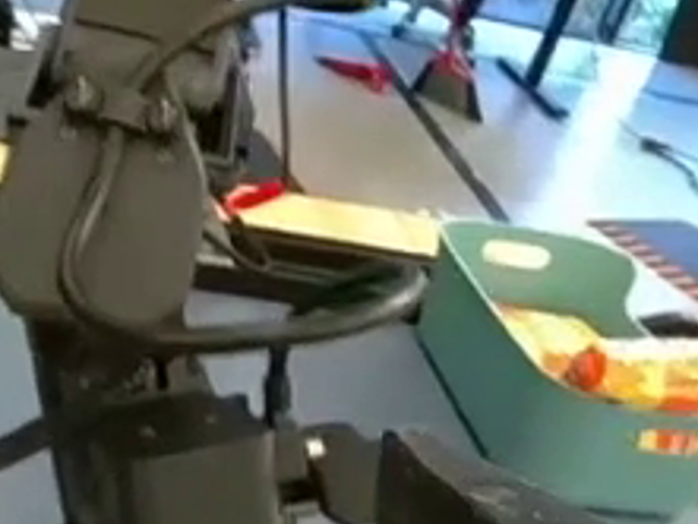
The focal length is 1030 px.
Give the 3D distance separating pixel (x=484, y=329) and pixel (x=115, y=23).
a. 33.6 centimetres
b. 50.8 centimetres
a. 33.6 centimetres
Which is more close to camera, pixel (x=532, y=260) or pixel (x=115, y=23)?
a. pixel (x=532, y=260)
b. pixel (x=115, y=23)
b. pixel (x=115, y=23)
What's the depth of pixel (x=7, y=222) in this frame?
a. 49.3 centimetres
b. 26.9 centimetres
b. 26.9 centimetres
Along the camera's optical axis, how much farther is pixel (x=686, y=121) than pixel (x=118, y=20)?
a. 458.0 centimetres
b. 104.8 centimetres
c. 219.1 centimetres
a. 458.0 centimetres
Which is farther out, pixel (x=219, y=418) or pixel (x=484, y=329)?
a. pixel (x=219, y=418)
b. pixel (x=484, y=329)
b. pixel (x=484, y=329)
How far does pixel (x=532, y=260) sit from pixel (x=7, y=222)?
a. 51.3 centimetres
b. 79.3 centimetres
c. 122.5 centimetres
a. 51.3 centimetres
